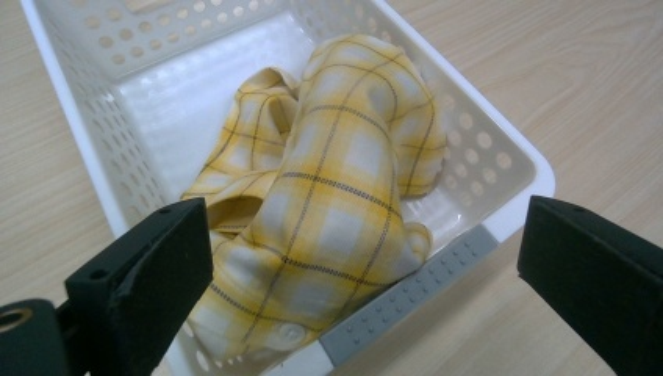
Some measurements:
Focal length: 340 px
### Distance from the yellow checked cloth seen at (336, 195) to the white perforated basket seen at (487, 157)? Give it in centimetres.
10.0

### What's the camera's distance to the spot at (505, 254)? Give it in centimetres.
21.1

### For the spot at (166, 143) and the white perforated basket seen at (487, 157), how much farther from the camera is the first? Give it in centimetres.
6.0

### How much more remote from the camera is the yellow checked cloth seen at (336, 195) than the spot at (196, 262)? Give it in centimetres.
3.5

